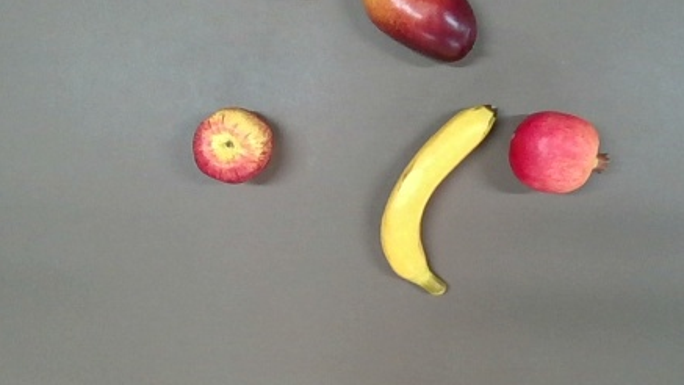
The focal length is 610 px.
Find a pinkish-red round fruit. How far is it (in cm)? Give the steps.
Position in the image: (554, 155)
Endpoints: (509, 152), (598, 152)
Apparent size = 598 - 509 = 89 px
True size: about 7.6 cm
Distance = focal length * true size / apparent size = 610 * 7.6 / 89 = 52.1 cm
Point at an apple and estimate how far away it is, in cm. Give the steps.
Position in the image: (234, 140)
Endpoints: (194, 132), (270, 157)
Apparent size = sqrt((270 - 194)^2 + (157 - 132)^2) = 80 px
True size: about 7.3 cm
Distance = focal length * true size / apparent size = 610 * 7.3 / 80 = 55.7 cm
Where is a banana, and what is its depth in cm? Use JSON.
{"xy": [470, 124], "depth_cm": 56.2}
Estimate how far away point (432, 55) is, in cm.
56.1
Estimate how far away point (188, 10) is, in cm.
60.3
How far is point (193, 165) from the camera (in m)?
0.63
